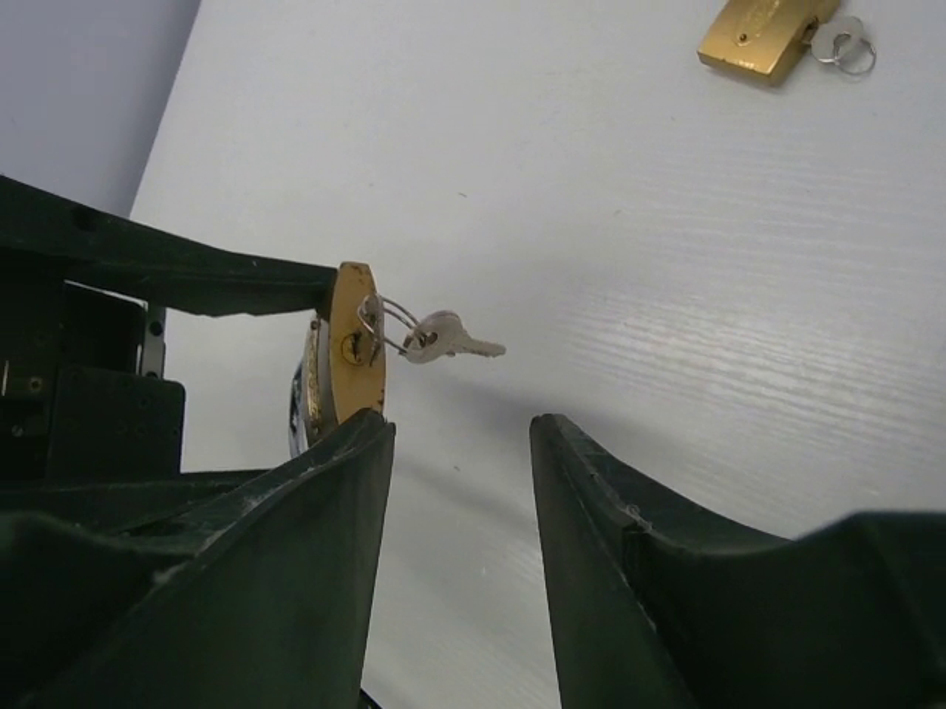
**Question:** Which side of the square brass padlock at (757, 40), left or right from the camera's view, is nearer to the key at (438, 336) for a hand to reach in?
[a] left
[b] right
**Answer:** [a]

**Question:** For someone facing the camera, would it be right to tell them the key at (438, 336) is on their right compared to the square brass padlock at (757, 40)?
[a] yes
[b] no
**Answer:** [a]

**Question:** If this picture were rotated 90 degrees counterclockwise, which of the key at (438, 336) or the square brass padlock at (757, 40) would be further left?
[a] the key
[b] the square brass padlock
**Answer:** [b]

